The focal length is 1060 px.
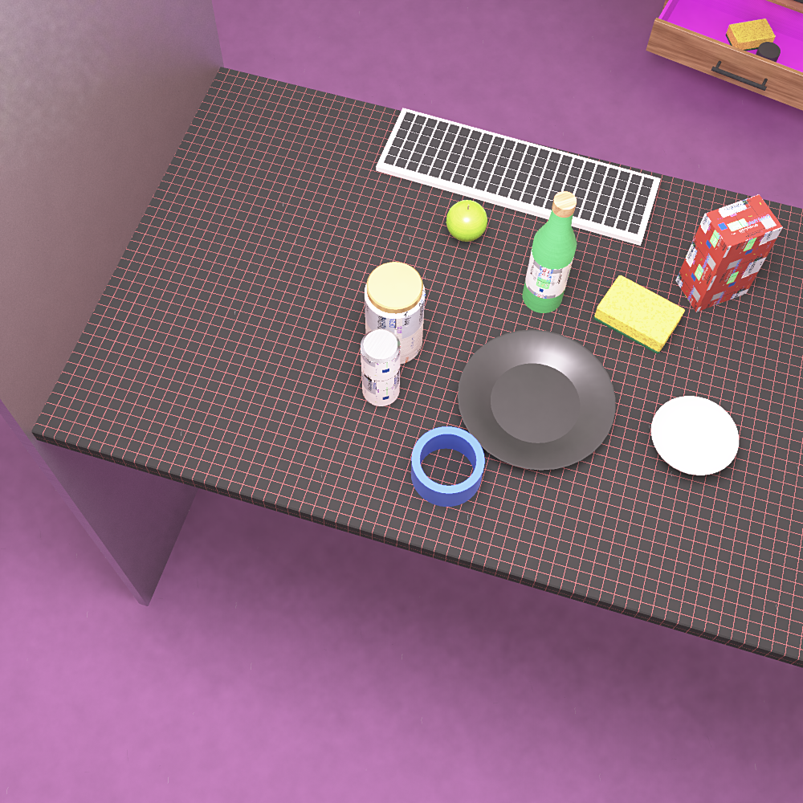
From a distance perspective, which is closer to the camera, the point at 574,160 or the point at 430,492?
the point at 430,492

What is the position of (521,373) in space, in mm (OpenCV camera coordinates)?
(173, -40, 1528)

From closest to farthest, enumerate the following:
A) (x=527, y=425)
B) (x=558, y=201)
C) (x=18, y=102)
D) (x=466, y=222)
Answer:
1. (x=18, y=102)
2. (x=558, y=201)
3. (x=527, y=425)
4. (x=466, y=222)

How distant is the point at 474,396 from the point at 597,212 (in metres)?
0.380

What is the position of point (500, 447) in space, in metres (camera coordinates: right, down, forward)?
(0.137, 0.064, 1.463)

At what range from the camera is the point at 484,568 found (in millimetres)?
1407

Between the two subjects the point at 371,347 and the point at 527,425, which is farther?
the point at 527,425

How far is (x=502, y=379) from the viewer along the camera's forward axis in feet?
4.999

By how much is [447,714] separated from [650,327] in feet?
3.226

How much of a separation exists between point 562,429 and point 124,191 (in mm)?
729

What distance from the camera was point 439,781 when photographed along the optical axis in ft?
6.785

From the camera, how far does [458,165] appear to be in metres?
1.684

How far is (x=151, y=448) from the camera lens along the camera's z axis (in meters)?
1.472

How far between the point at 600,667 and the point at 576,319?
0.908m

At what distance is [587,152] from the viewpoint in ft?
9.152

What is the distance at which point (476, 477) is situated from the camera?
1.406m

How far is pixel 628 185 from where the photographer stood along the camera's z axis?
1.673 meters
